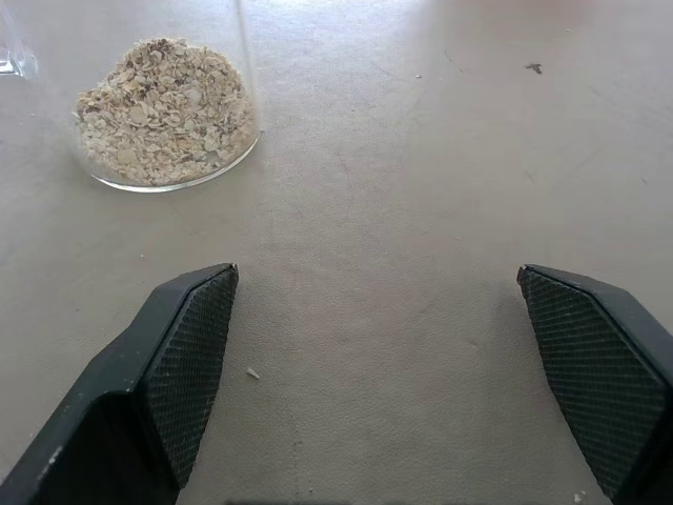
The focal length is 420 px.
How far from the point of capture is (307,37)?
0.611ft

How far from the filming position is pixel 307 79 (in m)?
0.165

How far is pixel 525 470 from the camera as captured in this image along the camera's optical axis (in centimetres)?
8.2

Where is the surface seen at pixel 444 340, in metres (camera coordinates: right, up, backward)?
(0.025, -0.020, -0.099)

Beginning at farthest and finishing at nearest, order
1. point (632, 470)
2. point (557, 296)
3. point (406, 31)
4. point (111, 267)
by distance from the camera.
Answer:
point (406, 31), point (111, 267), point (557, 296), point (632, 470)

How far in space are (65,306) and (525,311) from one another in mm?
115

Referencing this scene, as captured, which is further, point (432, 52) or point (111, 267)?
point (432, 52)

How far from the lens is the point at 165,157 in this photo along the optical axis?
124mm

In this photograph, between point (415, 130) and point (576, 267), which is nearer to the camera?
point (576, 267)

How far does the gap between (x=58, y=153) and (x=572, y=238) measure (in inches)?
6.49

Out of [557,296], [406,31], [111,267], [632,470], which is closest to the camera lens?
[632,470]

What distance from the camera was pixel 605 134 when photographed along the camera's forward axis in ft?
0.484

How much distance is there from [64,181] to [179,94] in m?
0.046

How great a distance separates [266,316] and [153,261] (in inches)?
1.43

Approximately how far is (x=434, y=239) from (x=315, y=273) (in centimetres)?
3.5

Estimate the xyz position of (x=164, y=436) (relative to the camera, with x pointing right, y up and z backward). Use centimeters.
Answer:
(-2.7, -2.8, -6.3)

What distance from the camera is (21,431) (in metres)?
0.085

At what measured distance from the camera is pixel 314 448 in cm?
8.4

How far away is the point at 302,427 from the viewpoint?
87 mm

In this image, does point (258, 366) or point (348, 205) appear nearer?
point (258, 366)

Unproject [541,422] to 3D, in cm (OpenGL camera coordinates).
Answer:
(4.3, -3.6, -8.8)

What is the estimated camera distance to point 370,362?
95mm

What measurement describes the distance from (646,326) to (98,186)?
0.143 m
